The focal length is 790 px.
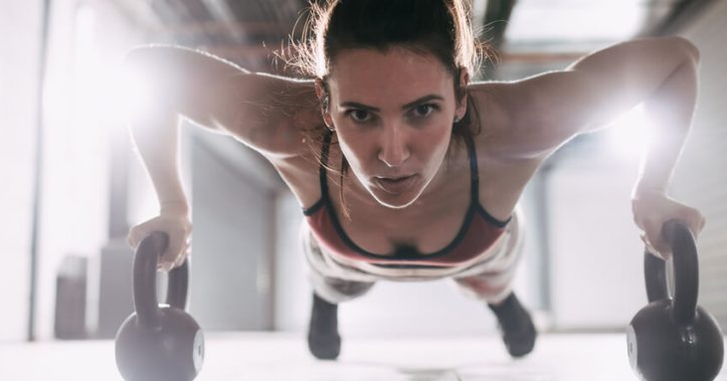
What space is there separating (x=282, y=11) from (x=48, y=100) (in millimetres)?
2325

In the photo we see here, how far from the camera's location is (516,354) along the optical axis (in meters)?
3.04

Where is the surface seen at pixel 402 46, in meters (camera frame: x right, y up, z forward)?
(0.08, 0.28, 1.54)

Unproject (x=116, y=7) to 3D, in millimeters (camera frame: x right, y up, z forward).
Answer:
(-2368, 1759, 7617)

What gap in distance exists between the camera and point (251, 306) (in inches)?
536

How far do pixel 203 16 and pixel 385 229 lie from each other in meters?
6.00

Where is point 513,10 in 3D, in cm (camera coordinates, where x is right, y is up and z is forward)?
(136, 163, 707)

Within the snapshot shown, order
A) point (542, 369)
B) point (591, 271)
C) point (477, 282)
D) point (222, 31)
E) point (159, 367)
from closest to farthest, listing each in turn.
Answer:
point (159, 367) < point (542, 369) < point (477, 282) < point (222, 31) < point (591, 271)

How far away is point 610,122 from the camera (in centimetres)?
197

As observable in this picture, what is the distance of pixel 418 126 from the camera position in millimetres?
1559

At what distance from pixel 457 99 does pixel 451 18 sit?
7.3 inches

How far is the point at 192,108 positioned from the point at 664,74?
1170mm

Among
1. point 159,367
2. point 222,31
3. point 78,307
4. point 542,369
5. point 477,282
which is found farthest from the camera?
point 222,31

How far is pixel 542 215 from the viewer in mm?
13284

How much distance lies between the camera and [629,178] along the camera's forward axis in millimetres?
12782

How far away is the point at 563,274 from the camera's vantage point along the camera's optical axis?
12.8 meters

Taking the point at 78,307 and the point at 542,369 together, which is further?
the point at 78,307

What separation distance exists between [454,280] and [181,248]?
4.32 feet

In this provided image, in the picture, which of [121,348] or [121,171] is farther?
[121,171]

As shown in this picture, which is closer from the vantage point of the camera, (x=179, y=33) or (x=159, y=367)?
(x=159, y=367)

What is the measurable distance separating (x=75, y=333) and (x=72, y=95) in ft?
6.46

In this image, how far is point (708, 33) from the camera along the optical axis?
7302 mm

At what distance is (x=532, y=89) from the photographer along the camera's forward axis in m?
1.83
